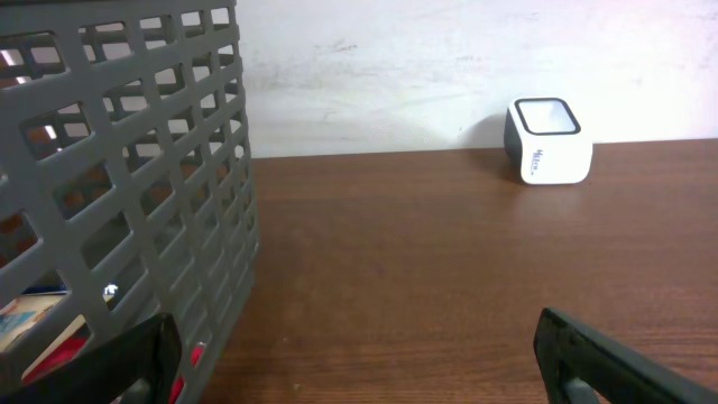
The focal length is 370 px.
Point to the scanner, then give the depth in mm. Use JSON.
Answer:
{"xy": [548, 140], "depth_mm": 476}

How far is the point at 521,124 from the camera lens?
504 millimetres

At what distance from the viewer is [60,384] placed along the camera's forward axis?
61 mm

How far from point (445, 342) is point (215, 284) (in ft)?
0.599

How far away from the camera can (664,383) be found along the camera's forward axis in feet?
0.206

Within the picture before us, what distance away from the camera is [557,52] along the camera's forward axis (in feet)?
1.781

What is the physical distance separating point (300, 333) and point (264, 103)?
413mm

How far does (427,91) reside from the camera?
1.902 feet

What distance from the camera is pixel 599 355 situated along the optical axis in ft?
0.238

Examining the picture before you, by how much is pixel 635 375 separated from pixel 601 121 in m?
0.655

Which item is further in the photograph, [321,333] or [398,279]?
[398,279]

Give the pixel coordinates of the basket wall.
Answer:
(135, 168)

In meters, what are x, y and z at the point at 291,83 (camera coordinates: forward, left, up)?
(0.580, 0.109, 0.190)

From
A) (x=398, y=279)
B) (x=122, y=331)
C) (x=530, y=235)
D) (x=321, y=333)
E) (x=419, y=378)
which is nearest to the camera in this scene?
(x=122, y=331)

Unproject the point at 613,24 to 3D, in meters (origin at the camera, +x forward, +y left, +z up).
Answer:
(0.522, -0.367, 0.259)

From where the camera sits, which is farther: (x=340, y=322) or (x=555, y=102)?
(x=555, y=102)

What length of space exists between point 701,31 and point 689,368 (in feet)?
1.711

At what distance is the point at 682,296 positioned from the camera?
0.317 m

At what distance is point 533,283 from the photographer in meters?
0.343
